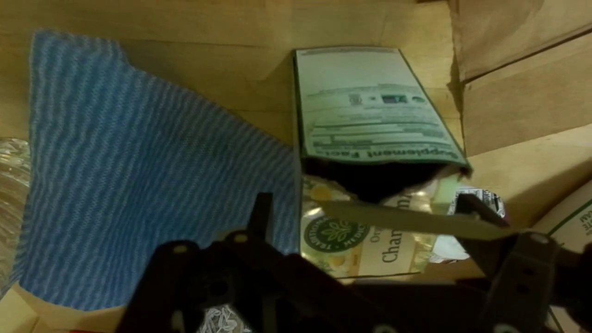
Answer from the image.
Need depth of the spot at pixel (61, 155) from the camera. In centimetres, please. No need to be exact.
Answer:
approx. 21cm
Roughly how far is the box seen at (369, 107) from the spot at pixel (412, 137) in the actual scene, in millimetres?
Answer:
approx. 25mm
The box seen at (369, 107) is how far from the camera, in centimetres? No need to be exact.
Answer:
approx. 14cm
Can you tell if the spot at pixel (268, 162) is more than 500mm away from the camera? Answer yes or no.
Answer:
no
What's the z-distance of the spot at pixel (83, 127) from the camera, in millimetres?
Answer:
approx. 207mm
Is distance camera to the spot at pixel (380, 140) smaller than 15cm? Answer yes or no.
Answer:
yes
